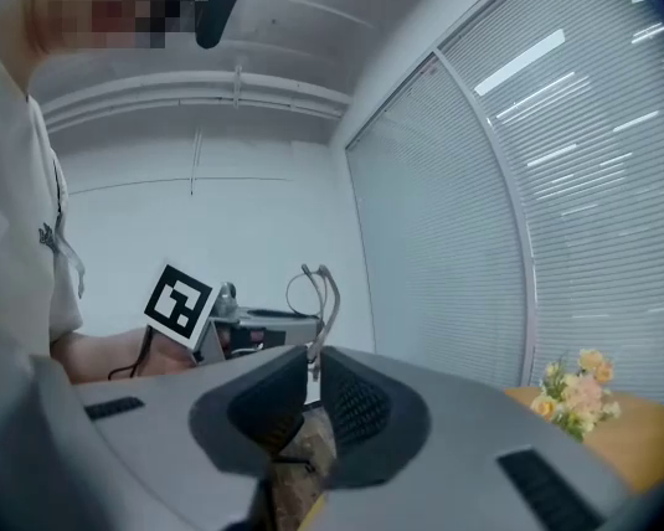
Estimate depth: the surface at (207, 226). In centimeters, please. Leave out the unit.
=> 126.1
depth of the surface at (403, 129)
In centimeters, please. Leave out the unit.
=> 99.9
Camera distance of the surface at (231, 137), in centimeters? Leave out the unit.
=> 138.5
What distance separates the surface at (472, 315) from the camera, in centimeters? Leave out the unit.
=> 81.6
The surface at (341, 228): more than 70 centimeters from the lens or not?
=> yep
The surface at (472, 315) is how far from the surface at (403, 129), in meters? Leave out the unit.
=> 1.142
